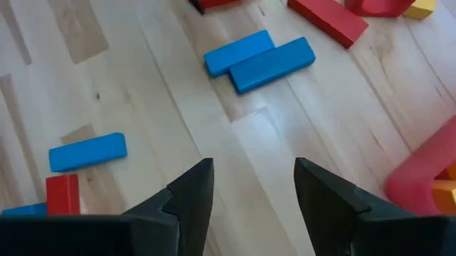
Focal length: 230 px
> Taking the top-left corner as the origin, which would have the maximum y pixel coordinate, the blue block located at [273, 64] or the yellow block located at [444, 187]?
The yellow block
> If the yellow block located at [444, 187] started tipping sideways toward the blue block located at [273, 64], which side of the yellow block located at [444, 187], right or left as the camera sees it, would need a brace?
Left
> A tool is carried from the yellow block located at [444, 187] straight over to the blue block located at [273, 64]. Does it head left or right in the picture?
Left
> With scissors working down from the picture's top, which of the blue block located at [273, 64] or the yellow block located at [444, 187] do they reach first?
The blue block
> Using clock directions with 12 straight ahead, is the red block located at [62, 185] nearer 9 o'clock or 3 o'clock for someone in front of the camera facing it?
3 o'clock
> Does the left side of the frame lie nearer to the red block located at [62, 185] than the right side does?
Yes
